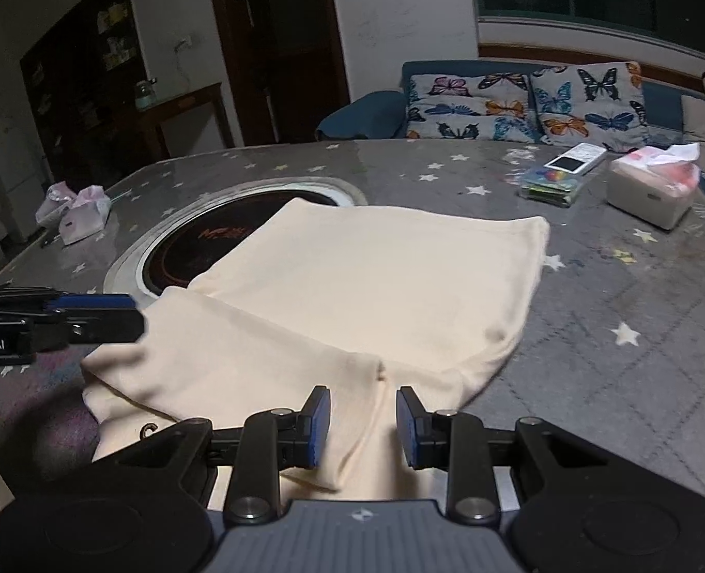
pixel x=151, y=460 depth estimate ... 2.7 inches
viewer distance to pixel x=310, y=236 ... 14.7 inches
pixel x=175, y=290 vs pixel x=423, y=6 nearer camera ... pixel x=175, y=290
